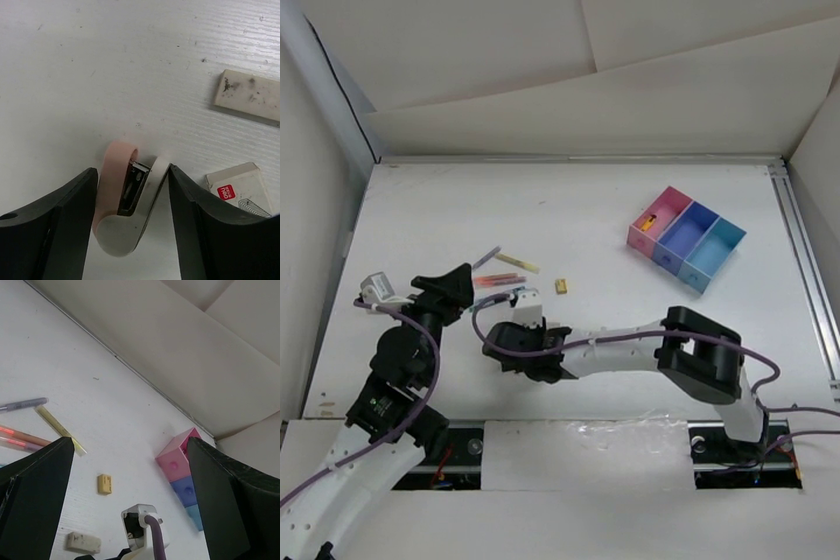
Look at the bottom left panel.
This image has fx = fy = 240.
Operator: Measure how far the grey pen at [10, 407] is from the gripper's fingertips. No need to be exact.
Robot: around 29 centimeters
